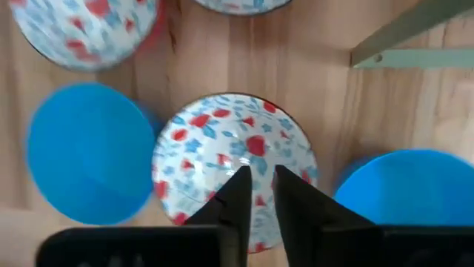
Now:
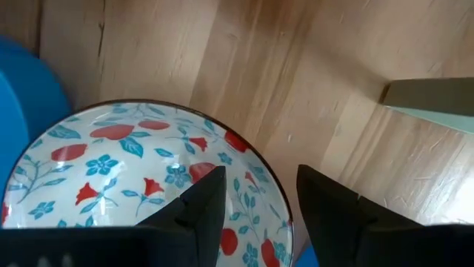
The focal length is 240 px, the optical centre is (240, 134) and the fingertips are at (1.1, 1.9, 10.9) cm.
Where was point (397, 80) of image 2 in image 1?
[355, 46]
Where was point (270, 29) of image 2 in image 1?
[263, 43]
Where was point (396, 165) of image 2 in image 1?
[381, 106]
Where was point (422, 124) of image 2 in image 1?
[389, 71]
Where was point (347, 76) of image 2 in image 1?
[322, 56]
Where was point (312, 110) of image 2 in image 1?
[306, 84]
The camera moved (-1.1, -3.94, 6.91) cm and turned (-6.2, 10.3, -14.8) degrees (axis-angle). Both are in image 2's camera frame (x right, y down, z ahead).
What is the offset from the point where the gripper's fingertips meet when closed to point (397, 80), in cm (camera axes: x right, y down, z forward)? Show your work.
Match in image 1: (355, 46)
Lens distortion: small
Corrected for the turn = (355, 46) rotated by (6.2, -10.3, 14.8) degrees = (330, 50)
Shift in x = 330 - 397 = -67 px
Pixels from centre = 330 - 240 = 90 px
Depth = (focal length · move right - pixels from centre · move ahead) / shift = (240 · (-1.1) - 90 · 6.91) / (-67) = (-264 - 621.9) / (-67) = -885.9 / (-67) = 13.2 cm
Right of the camera = (x - centre x) · depth / focal length = (397 - 240) · 13.2 / 240 = 8.6 cm
Down from the camera = (y - centre y) · depth / focal length = (80 - 134) · 13.2 / 240 = -3.0 cm
Offset = (right, down, depth) - fingertips = (8.6, -3.0, 13.2) - (1.1, 1.9, 10.9) = (7.5, -4.9, 2.3) cm
Is that point where the fingertips would close? no
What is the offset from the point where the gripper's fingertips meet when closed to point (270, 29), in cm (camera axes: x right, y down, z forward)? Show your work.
Match in image 1: (263, 43)
Lens distortion: small
Corrected for the turn = (263, 43) rotated by (6.2, -10.3, 14.8) degrees = (247, 17)
Shift in x = 247 - 270 = -23 px
Pixels from centre = 247 - 240 = 7 px
Depth = (focal length · move right - pixels from centre · move ahead) / shift = (240 · (-1.1) - 7 · 6.91) / (-23) = (-264 - 48.37) / (-23) = -312.37 / (-23) = 13.6 cm
Right of the camera = (x - centre x) · depth / focal length = (270 - 240) · 13.6 / 240 = 1.7 cm
Down from the camera = (y - centre y) · depth / focal length = (29 - 134) · 13.6 / 240 = -6.0 cm
Offset = (right, down, depth) - fingertips = (1.7, -6.0, 13.6) - (1.1, 1.9, 10.9) = (0.6, -7.9, 2.7) cm
Is that point where the fingertips would close? no
